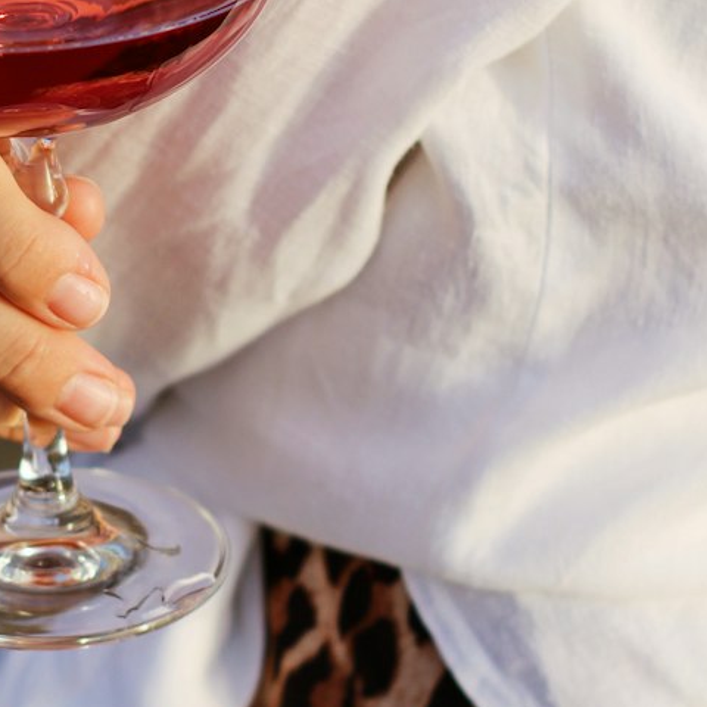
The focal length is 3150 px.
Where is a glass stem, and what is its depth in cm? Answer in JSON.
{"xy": [43, 452], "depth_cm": 59.9}
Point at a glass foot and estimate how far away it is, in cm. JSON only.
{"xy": [47, 563], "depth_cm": 59.9}
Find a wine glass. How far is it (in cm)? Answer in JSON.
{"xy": [28, 47], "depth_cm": 50.5}
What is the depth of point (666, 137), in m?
0.53
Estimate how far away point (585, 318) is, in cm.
54.0
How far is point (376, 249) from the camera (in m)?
0.56
